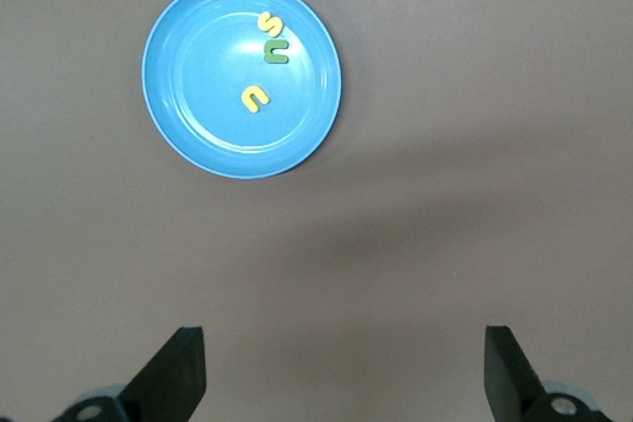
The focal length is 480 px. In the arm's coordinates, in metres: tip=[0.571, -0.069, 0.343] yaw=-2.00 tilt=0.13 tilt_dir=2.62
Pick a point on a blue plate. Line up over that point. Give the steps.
Blue plate: at (241, 68)
Spot straight below the gripper: (370, 144)
Error right in the picture: about -0.131 m
Error up in the picture: about 0.084 m
Picture right, in the arm's axes = (cos(yaw), sin(yaw)) = (cos(-2.00), sin(-2.00)) = (-0.416, -0.909)
Picture up, in the arm's axes = (-sin(yaw), cos(yaw)) = (0.909, -0.416)
Move = error right * picture right + error up * picture up = -0.131 * (-0.416, -0.909) + 0.084 * (0.909, -0.416) = (0.131, 0.084) m
Target = tip + move = (0.571, -0.069) + (0.131, 0.084) = (0.702, 0.015) m
Length of the move = sqrt(0.131^2 + 0.084^2) = 0.156 m
Lined up before the move (within 0.02 m)? 0.156 >= 0.02, so no
